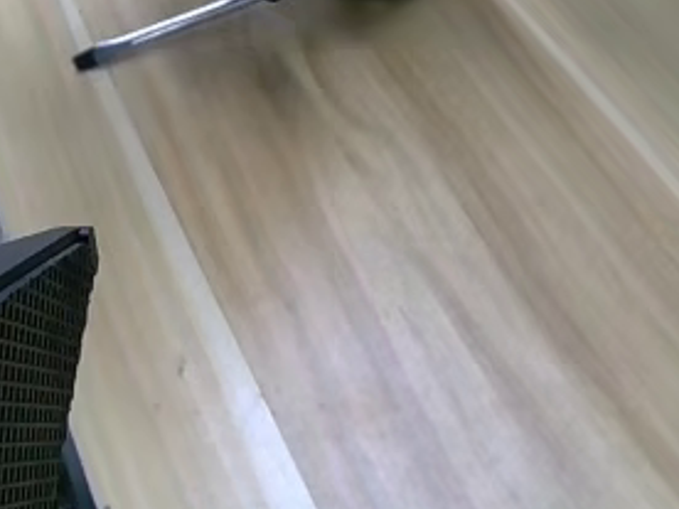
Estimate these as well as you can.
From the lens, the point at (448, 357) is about 28cm away.
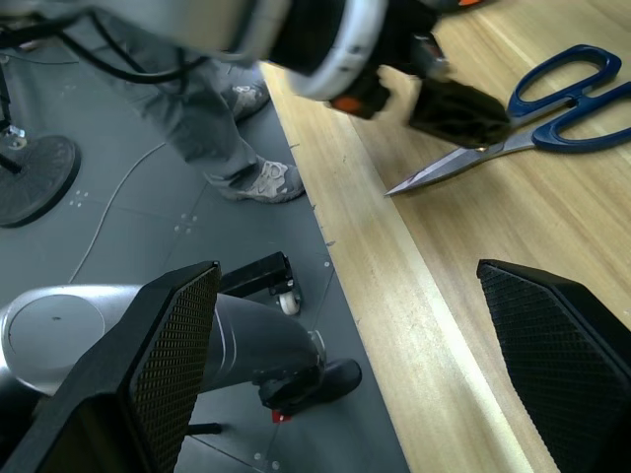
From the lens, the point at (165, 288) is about 8cm away.
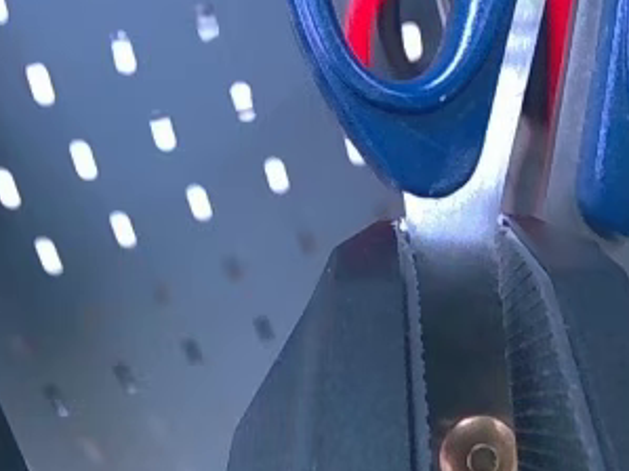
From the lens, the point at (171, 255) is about 24cm away.
